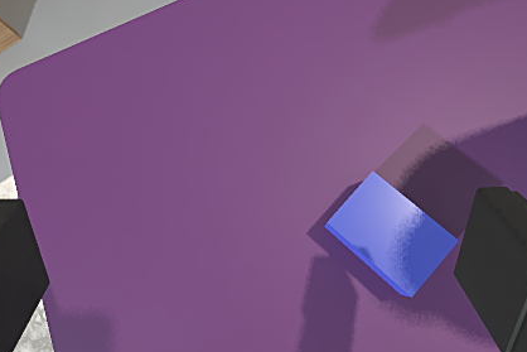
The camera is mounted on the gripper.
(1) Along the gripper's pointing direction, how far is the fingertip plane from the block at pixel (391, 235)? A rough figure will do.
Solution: 4 centimeters
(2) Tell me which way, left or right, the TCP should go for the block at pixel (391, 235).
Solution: right
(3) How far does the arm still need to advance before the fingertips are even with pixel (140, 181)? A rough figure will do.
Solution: 8 centimeters
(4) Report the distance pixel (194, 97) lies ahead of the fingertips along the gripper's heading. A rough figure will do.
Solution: 10 centimeters
